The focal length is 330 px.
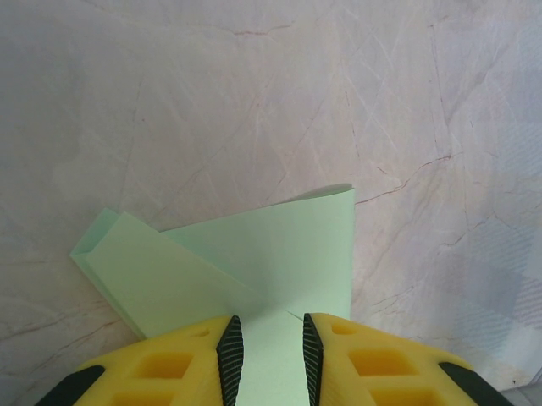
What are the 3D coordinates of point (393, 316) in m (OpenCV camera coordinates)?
(0.058, 0.052, 0.151)

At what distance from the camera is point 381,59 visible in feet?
0.352

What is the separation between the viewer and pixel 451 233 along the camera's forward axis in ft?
0.562

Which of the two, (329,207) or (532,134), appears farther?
(532,134)

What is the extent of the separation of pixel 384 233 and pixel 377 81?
0.057m

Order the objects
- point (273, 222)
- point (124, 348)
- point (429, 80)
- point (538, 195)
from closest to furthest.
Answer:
point (124, 348) → point (273, 222) → point (429, 80) → point (538, 195)

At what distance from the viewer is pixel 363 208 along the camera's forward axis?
119mm

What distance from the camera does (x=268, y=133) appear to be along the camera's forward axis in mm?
86

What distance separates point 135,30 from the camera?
0.062m

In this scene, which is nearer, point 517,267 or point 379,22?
point 379,22

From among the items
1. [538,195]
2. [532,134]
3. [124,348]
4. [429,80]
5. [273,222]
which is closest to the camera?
[124,348]

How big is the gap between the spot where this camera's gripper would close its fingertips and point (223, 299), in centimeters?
1.6

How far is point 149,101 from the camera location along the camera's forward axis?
0.066 metres

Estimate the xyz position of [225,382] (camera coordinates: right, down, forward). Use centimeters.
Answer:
(-1.0, 4.3, 7.9)

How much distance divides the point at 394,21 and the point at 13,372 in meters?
0.135

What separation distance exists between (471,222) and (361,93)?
125mm

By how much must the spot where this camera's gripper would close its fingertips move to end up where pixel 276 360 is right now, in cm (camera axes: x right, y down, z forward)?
(0.3, 1.6, 1.5)

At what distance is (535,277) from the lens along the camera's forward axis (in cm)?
31.5

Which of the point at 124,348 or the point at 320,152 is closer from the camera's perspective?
the point at 124,348

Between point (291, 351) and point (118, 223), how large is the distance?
74 millimetres

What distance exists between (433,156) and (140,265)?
0.126 meters

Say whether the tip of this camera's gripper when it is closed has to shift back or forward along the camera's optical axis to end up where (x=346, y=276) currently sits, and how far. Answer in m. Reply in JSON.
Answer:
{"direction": "forward", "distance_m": 0.029}

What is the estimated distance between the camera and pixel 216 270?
0.085m

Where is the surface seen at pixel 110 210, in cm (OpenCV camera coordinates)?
(-3.1, 0.1, 6.6)

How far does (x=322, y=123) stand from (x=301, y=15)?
0.029 metres

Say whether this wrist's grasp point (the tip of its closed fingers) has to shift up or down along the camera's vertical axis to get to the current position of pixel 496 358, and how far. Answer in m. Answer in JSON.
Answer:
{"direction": "down", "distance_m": 0.101}

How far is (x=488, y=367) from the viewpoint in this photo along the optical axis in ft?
0.916
